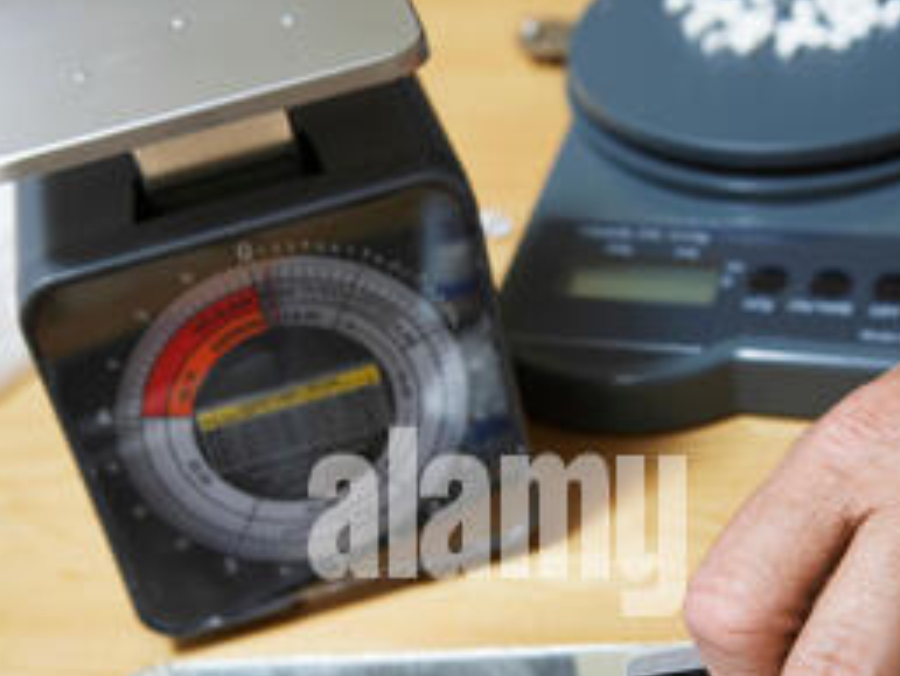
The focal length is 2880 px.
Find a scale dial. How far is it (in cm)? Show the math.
Location: (285, 401)
Endpoints: (127, 471), (446, 327)
Size in pixels = √((446 − 127)² + (471 − 327)²) = 350 px
Actual size ≈ 8.1 cm
Depth = focal length × actual size ÷ size in pixels = 2880 × 8.1 ÷ 350 = 66.7 cm
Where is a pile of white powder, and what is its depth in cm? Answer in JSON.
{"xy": [793, 5], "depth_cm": 76.7}
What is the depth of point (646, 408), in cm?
72.5
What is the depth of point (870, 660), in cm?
58.5
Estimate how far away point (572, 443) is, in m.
0.73
